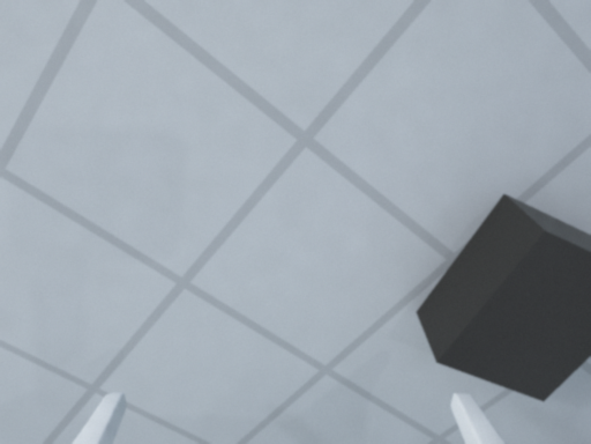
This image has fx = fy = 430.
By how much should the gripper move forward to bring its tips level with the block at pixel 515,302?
0.8 cm
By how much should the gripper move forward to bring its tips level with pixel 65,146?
3.0 cm
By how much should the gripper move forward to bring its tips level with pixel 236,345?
3.1 cm
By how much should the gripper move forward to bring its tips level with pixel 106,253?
3.1 cm
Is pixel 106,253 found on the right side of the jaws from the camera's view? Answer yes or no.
No
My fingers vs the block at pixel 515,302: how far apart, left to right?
5.7 cm to the right
